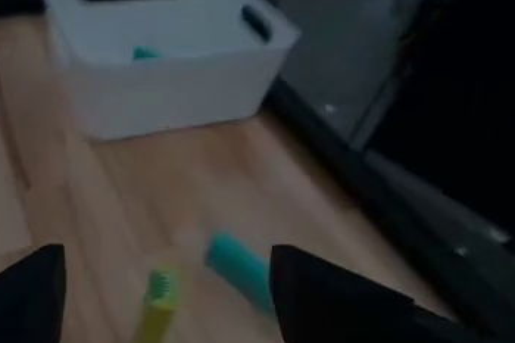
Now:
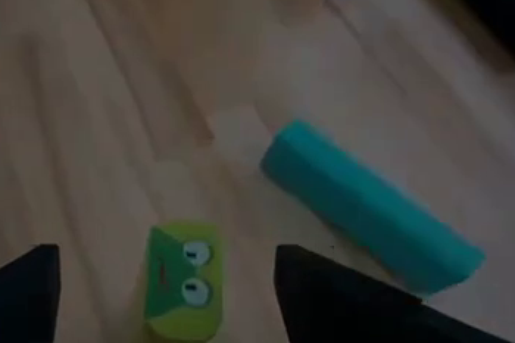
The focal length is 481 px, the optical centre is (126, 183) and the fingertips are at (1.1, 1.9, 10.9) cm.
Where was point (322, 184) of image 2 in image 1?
[239, 270]
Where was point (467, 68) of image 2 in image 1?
[324, 207]
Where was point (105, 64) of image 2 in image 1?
[112, 200]
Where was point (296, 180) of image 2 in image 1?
[226, 269]
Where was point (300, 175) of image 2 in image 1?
[227, 266]
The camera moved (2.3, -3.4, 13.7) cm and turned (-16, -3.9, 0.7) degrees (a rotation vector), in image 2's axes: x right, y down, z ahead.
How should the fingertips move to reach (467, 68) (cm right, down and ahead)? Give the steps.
Match in image 1: (324, 207)
Lens distortion: small
With the camera's turn undone = (324, 207) rotated by (16, 3.9, -0.7) degrees = (369, 66)
Parallax in x = 369 − 467 = -98 px
Pixels from centre = 369 − 126 = 243 px
Depth = (focal length × move right − pixels from centre × move ahead) / parallax = (481 × 2.3 − 243 × 13.7) / (-98) = (1106.3 − 3329.1) / (-98) = -2222.8 / (-98) = 22.7 cm
Right of the camera ≈ 16.3 cm
Down from the camera ≈ -5.5 cm
From the fingertips = (right, down, depth) − fingertips = (16.3, -5.5, 22.7) − (1.1, 1.9, 10.9) = (15.2, -7.4, 11.8) cm
Would closing now pinch that exact spot? no
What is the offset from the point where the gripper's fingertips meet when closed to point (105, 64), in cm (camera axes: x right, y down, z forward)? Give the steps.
Match in image 1: (112, 200)
Lens distortion: small
With the camera's turn undone = (112, 200) rotated by (16, 3.9, -0.7) degrees = (144, 63)
Parallax in x = 144 − 105 = 39 px
Pixels from centre = 144 − 126 = 18 px
Depth = (focal length × move right − pixels from centre × move ahead) / parallax = (481 × 2.3 − 18 × 13.7) / 39 = (1106.3 − 246.6) / 39 = 859.7 / 39 = 22.0 cm
Right of the camera = (x − centre x) × depth / focal length = (105 − 126) × 22.0 / 481 = -1.0 cm
Down from the camera = (y − centre y) × depth / focal length = (64 − 183) × 22.0 / 481 = -5.4 cm
From the fingertips = (right, down, depth) − fingertips = (-1.0, -5.4, 22.0) − (1.1, 1.9, 10.9) = (-2.1, -7.3, 11.1) cm
Would closing now pinch that exact spot? no
